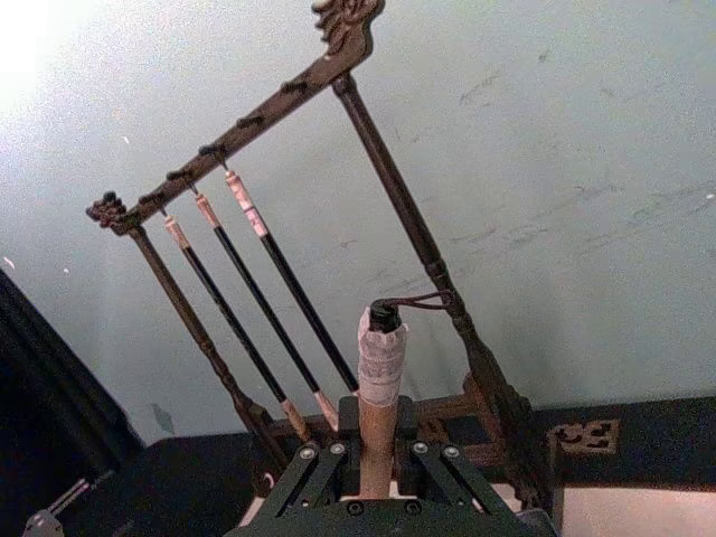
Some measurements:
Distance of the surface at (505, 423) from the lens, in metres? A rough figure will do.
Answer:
I'd estimate 0.28 metres.
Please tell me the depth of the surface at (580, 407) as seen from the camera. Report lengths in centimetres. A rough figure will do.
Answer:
39 centimetres from the camera.
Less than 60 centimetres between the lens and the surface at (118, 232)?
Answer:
yes
